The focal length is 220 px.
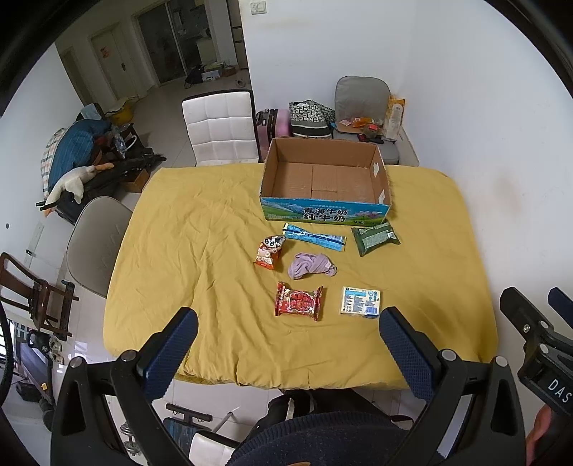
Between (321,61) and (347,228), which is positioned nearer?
(347,228)

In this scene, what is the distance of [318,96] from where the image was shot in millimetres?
1101

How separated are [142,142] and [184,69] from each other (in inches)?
78.75

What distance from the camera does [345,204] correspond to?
45.9cm

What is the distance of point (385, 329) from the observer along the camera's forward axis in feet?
0.33

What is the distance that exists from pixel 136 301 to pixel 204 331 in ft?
0.70

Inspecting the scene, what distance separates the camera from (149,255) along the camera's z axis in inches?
20.49

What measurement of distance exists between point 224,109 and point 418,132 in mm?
897

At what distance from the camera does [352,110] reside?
1.08m

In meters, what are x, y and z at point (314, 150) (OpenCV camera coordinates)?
(0.078, -0.260, 0.592)

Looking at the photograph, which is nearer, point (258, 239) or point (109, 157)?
point (258, 239)

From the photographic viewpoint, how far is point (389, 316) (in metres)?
0.10

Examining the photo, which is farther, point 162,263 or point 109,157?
point 109,157

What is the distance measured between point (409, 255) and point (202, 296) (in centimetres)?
50.3

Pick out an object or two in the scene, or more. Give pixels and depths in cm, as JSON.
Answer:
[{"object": "box", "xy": [324, 179], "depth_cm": 60.6}, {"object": "counter", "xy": [172, 222], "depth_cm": 56.2}]

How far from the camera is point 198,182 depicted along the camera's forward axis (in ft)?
2.05

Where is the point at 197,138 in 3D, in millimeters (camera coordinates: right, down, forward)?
(-442, -508, 937)

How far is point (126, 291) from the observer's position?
1.552 ft
